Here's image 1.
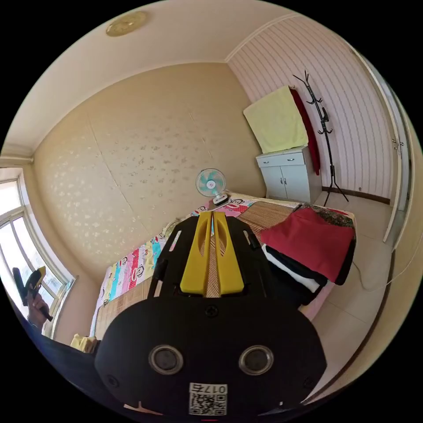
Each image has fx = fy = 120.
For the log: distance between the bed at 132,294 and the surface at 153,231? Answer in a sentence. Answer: The surface at 153,231 lies at a distance from the bed at 132,294 of about 0.82 m.
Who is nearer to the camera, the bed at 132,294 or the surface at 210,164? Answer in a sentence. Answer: Of the bed at 132,294 and the surface at 210,164, the camera is closer to the bed at 132,294.
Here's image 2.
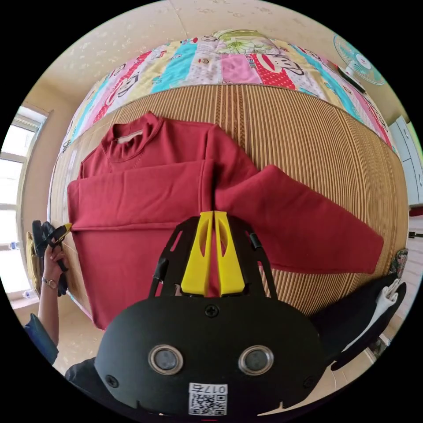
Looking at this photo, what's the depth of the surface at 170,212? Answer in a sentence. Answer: Along the camera's viewing axis, the surface at 170,212 is 0.18 m out.
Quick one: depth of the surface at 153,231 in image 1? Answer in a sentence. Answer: The range from the camera to the surface at 153,231 in image 1 is 1.40 m.
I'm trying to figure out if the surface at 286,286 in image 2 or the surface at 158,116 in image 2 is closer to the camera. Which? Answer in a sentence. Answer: Looking at the surface at 286,286 in image 2 and the surface at 158,116 in image 2, the camera sits closer to the surface at 286,286 in image 2.
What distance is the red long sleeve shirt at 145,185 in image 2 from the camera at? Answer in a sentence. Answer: Measured from the camera, the red long sleeve shirt at 145,185 in image 2 is 0.19 m away.
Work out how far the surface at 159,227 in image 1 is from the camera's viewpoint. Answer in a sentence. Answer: The depth of the surface at 159,227 in image 1 is 1.42 m.
